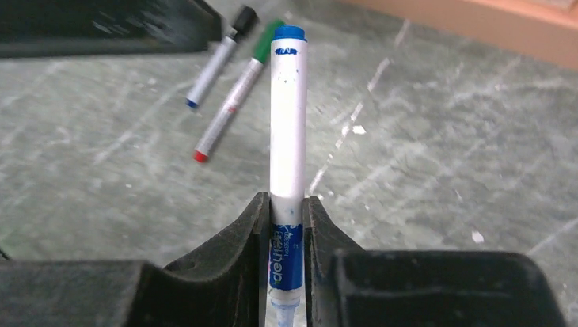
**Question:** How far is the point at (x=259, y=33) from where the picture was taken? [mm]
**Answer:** 313 millimetres

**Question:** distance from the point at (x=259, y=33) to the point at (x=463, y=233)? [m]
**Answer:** 0.237 metres

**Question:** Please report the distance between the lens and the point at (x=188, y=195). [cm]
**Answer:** 29.3 centimetres

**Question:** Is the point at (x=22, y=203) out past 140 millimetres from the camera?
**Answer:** yep

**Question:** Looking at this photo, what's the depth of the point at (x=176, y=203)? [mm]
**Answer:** 295 millimetres

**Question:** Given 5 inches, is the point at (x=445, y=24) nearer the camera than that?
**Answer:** nope

